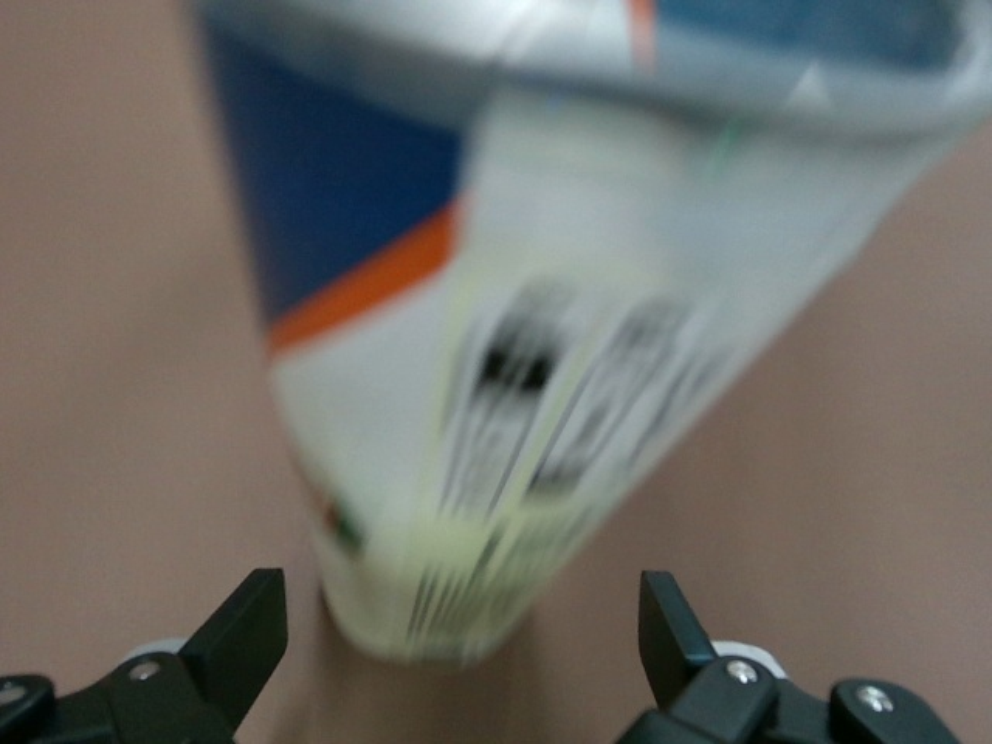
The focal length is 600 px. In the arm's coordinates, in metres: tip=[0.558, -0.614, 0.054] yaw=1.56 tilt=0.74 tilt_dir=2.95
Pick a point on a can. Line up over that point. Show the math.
Can: pixel (541, 343)
Where the gripper would land: (463, 605)
Error right in the image ~ -0.001 m
Error up in the image ~ 0.005 m
Image right, in the arm's axes = (cos(yaw), sin(yaw)) = (cos(1.56), sin(1.56)) = (0.011, 1.000)
Image up, in the arm's axes = (-sin(yaw), cos(yaw)) = (-1.000, 0.011)
Move = error right * image right + error up * image up = -0.001 * (0.011, 1.000) + 0.005 * (-1.000, 0.011) = (-0.005, -0.001) m
Target = tip + move = (0.558, -0.614) + (-0.005, -0.001) = (0.553, -0.615) m
Distance to move = sqrt((-0.005)**2 + (-0.001)**2) = 0.005 m
Already lined up (within 0.02 m)? 0.005 < 0.02, so yes
